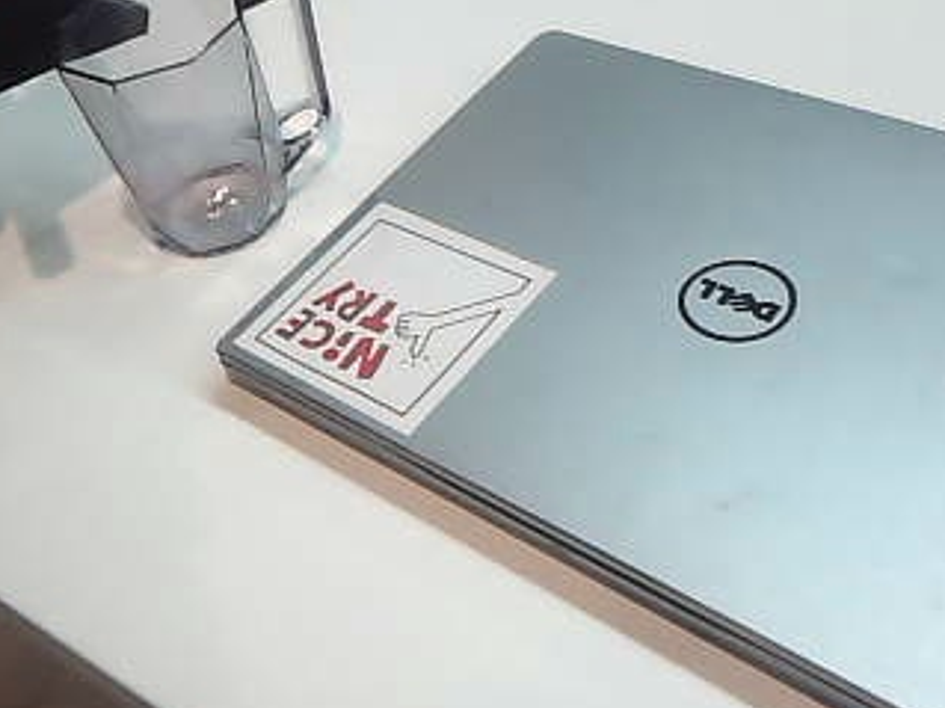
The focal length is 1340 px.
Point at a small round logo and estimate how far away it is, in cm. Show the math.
Position in the image: (736, 300)
Opposite edges: (679, 302), (795, 302)
Span in the image = 795 − 679 = 116 px
Physical span ≈ 3.9 cm
Depth = focal length × physical span / span in the image = 1340 × 3.9 / 116 = 45.1 cm
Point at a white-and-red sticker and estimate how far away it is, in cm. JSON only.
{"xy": [404, 303], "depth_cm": 51.4}
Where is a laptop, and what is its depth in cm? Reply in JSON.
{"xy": [913, 407], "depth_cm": 43.2}
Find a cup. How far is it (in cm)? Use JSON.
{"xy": [182, 108], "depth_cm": 53.5}
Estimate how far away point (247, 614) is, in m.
0.454
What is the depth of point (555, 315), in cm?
49.3
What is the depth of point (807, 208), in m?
0.503
